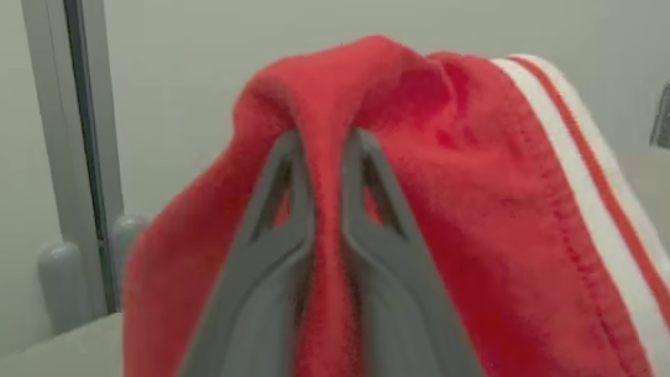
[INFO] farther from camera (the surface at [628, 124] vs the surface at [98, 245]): surface at [628, 124]
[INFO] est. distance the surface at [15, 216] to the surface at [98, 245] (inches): 3.5
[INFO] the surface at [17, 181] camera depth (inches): 20.9
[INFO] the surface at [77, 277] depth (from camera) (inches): 23.5
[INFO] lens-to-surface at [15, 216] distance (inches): 21.4
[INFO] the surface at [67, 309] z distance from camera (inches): 23.8
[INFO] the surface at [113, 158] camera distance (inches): 22.9
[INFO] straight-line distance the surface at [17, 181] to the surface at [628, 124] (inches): 39.4
